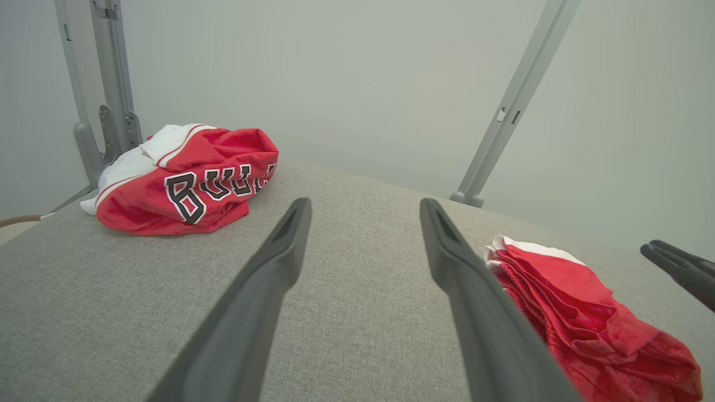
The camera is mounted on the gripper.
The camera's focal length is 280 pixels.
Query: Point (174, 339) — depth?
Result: 188 mm
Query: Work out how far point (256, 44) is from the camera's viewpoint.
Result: 578 mm
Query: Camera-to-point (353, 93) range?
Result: 628 mm
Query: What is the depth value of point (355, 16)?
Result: 551 mm
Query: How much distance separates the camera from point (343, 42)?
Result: 575 mm
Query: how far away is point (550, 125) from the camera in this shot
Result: 657 mm
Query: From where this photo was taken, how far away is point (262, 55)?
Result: 589 mm
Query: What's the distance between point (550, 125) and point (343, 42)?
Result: 537 mm
